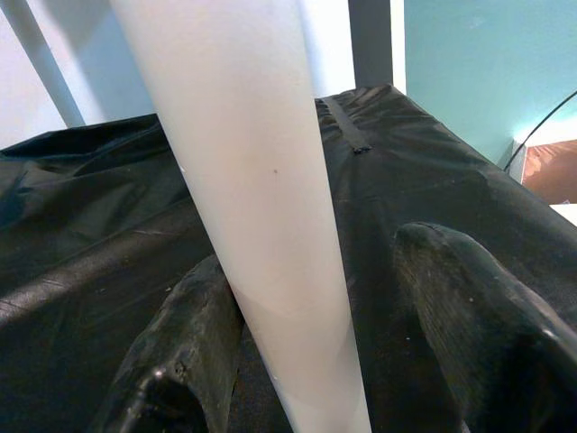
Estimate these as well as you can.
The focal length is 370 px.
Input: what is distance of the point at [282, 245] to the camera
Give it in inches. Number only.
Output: 2.8
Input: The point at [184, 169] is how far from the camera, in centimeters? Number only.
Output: 6.9
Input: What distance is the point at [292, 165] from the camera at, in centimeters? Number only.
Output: 6.6
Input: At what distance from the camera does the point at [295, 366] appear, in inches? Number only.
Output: 3.4
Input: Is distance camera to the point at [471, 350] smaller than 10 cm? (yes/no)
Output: Yes
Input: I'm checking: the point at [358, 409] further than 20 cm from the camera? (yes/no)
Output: No
